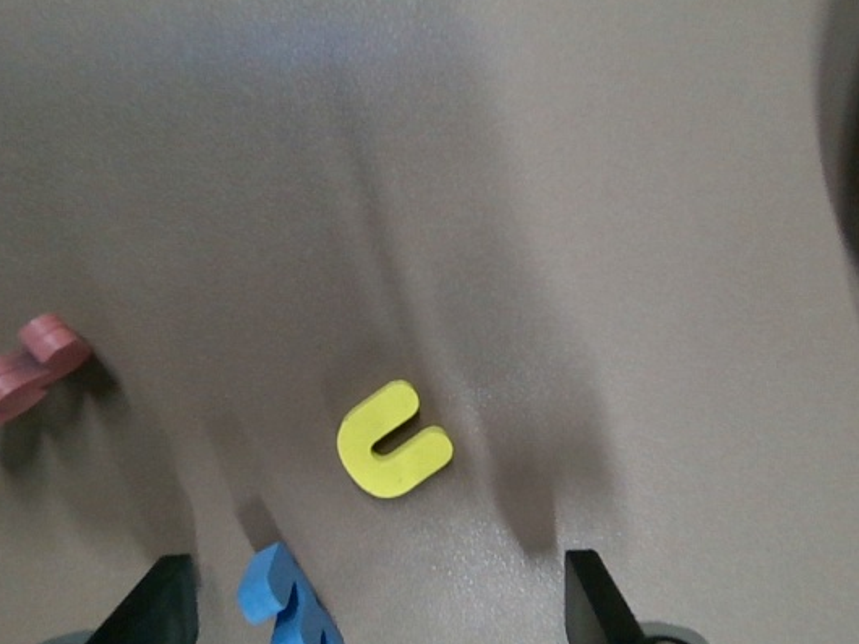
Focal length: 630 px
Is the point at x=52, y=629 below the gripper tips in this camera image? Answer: Yes.
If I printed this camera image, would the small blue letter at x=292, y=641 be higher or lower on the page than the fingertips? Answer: Lower.
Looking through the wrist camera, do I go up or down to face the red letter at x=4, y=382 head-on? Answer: Up.
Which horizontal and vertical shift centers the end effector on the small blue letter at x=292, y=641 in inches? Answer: Left by 0.7 inches / down by 0.2 inches.
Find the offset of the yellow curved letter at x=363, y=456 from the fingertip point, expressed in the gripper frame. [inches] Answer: Left by 0.1 inches / up by 1.2 inches / back by 0.4 inches.
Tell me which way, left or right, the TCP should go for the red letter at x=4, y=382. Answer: Left.
